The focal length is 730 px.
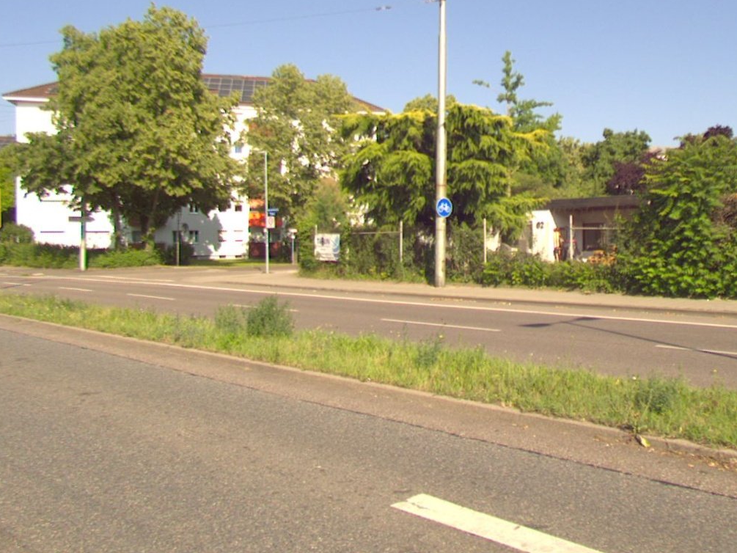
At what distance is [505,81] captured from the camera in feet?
134

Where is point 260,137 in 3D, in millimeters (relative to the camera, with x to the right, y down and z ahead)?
(-7664, -9860, 54500)

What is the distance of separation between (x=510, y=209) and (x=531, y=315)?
10.8 meters

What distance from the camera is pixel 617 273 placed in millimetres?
18971

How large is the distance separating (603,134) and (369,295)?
41.0 m

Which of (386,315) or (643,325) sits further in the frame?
(386,315)

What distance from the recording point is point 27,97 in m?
67.1

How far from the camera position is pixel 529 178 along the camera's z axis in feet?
159

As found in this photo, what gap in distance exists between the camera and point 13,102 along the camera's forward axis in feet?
225

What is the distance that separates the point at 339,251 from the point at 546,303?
37.1 feet

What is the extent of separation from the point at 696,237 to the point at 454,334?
28.6 ft

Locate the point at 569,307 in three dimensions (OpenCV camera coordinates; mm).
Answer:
(4866, 742, 17270)

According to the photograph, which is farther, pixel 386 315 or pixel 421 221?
pixel 421 221

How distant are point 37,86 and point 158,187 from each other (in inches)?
1309

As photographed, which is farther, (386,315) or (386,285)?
(386,285)

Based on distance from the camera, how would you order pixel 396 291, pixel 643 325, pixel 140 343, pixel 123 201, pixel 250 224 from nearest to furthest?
pixel 140 343
pixel 643 325
pixel 396 291
pixel 123 201
pixel 250 224

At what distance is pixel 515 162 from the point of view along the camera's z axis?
25140mm

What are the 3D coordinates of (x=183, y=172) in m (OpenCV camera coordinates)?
(-10.42, -5.85, 43.85)

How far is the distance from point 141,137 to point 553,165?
3883 cm

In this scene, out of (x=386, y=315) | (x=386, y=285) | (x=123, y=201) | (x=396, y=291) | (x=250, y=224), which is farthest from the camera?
(x=250, y=224)

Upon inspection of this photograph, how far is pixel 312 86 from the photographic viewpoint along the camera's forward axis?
184ft

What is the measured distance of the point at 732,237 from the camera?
55.2ft

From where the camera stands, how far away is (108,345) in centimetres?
1107
